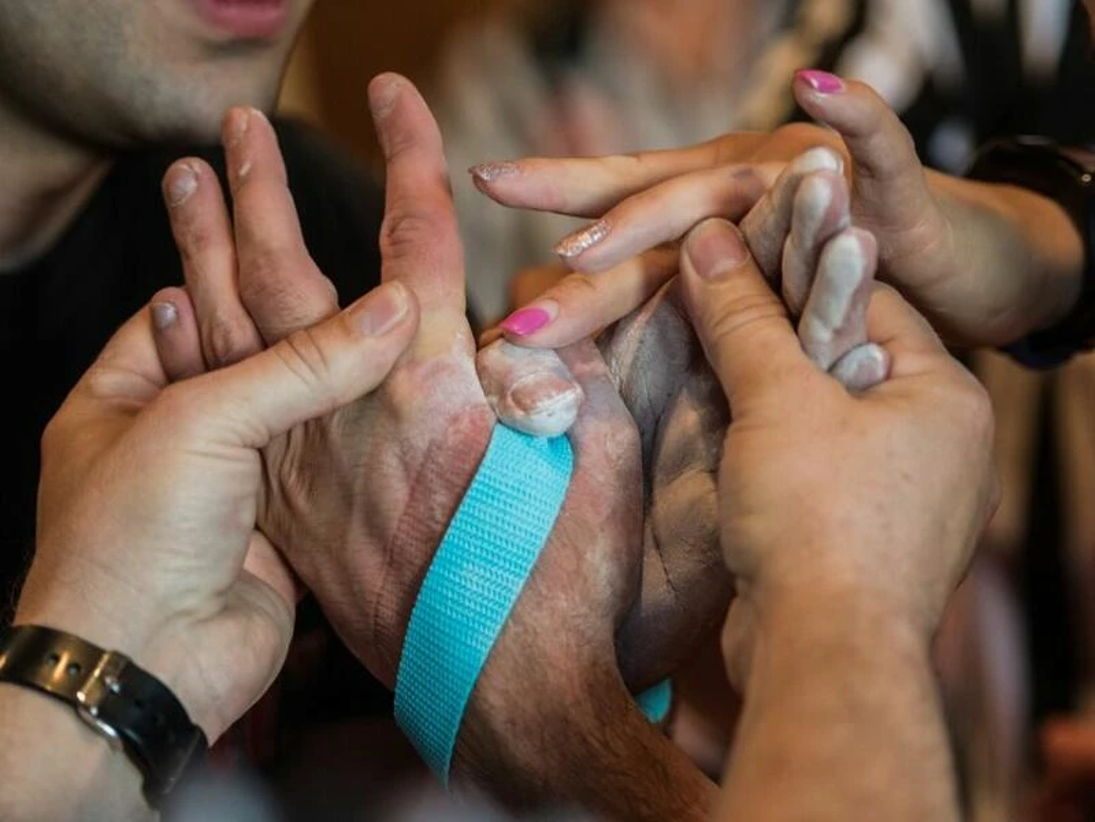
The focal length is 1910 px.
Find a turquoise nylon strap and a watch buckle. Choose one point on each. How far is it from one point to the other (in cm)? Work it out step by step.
Turquoise nylon strap: at (481, 589), depth ≈ 56.6 cm
Watch buckle: at (100, 692), depth ≈ 52.7 cm
Gap in the image plane ≈ 10.6 cm
Depth gap = 56.6 - 52.7 = 3.9 cm
Straight-line distance = √(gap in the image plane² + depth gap²) = √(10.6² + 3.9²) = 11.3 cm
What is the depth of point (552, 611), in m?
0.578
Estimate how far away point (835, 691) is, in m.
0.459
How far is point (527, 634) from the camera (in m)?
0.575
